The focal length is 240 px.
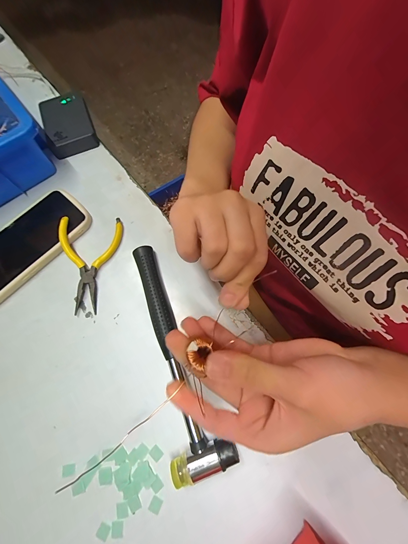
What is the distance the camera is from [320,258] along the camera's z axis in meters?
0.19

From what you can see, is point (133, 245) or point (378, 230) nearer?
point (378, 230)

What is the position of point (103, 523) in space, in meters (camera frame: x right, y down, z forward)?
(-0.090, 0.225, 0.211)

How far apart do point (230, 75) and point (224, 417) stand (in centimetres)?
29.0

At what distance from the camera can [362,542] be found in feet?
0.66

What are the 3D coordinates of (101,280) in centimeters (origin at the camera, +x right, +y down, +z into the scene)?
(-12.2, 1.1, 28.1)

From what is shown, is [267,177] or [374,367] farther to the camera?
[267,177]

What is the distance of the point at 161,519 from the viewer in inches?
8.29

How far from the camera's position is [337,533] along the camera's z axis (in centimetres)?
20.4

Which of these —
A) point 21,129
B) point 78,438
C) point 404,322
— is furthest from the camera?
point 21,129

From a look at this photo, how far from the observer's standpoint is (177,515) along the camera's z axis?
8.23 inches

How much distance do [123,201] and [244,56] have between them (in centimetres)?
20.8

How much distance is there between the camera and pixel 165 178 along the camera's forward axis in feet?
3.96

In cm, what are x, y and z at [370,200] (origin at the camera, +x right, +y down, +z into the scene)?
(11.2, -4.9, 15.9)

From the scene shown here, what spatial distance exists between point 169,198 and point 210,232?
0.96m

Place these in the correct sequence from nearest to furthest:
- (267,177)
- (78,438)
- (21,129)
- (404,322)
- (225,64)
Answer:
(404,322), (267,177), (225,64), (78,438), (21,129)

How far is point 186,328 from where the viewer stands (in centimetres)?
17.0

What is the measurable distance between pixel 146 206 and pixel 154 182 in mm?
976

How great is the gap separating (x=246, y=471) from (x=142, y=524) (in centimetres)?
10.3

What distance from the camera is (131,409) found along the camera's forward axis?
9.56 inches

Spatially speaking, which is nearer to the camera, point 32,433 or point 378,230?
point 378,230

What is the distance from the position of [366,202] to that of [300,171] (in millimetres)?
50

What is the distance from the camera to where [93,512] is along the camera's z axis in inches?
8.45
